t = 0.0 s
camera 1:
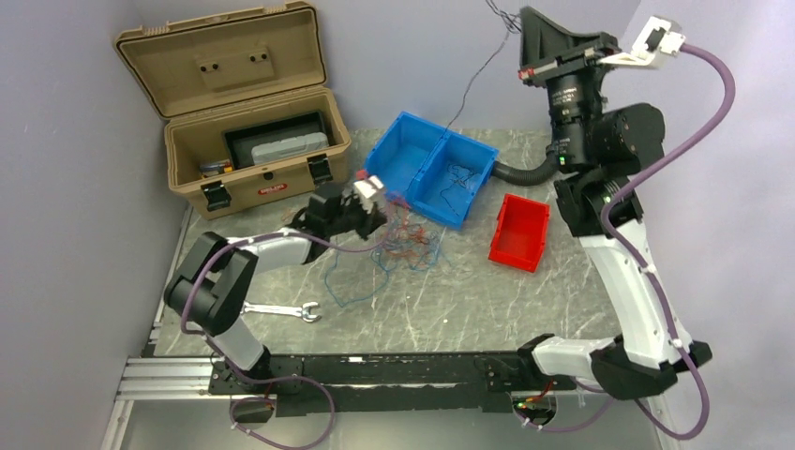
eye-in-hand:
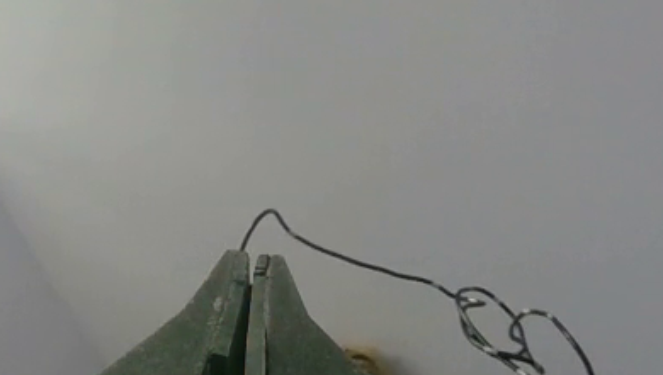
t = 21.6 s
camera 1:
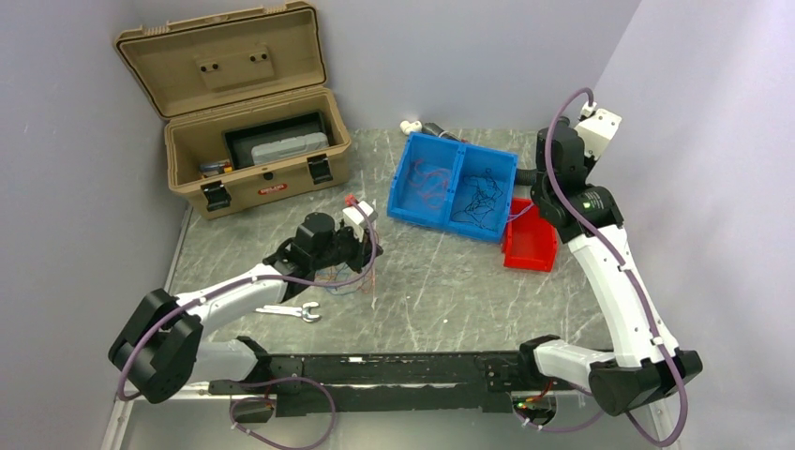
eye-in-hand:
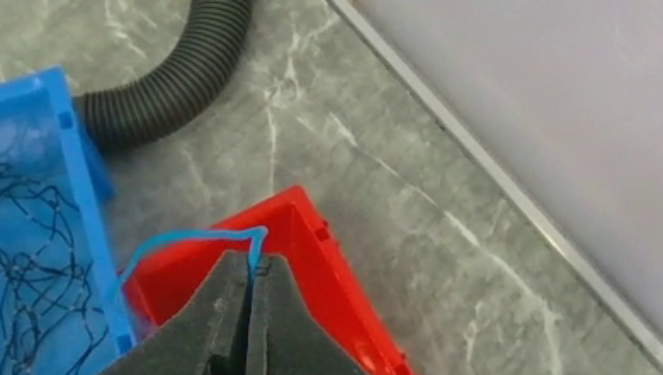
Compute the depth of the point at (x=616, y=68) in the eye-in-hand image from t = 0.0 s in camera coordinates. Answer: 542 mm
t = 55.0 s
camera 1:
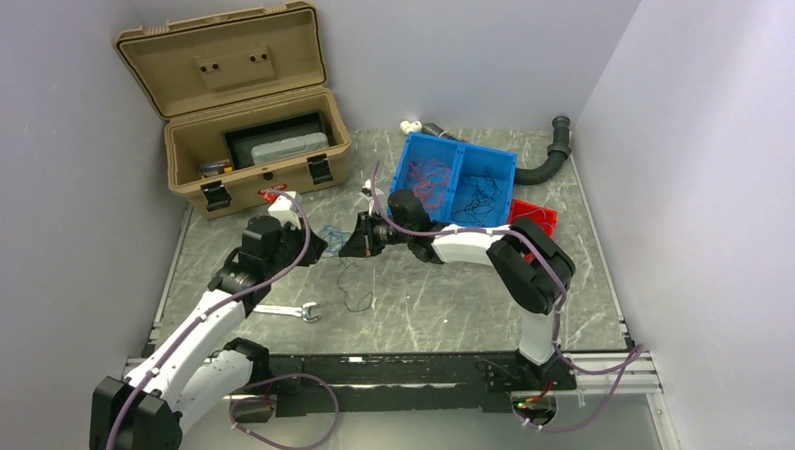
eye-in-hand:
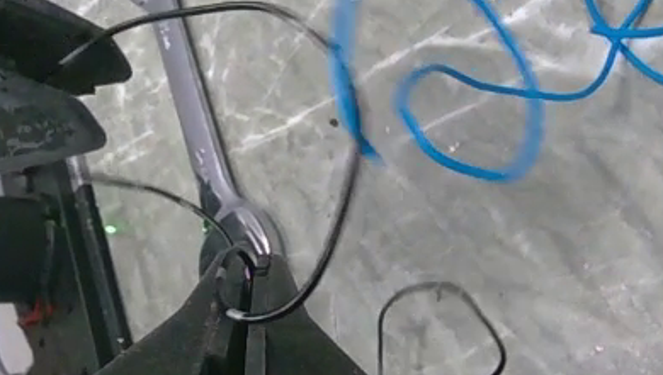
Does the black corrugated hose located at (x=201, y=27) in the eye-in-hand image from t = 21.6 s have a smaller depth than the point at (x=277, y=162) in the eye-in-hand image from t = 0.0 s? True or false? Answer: true
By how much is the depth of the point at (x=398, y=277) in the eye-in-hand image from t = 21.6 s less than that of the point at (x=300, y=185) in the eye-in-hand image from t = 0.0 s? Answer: 210 mm
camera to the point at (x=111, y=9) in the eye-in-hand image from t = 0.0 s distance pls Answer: 729 mm
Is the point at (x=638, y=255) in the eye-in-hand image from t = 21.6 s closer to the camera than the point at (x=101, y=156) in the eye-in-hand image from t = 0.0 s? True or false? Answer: true
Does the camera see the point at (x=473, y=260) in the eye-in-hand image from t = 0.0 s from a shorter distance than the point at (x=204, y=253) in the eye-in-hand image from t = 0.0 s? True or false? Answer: true
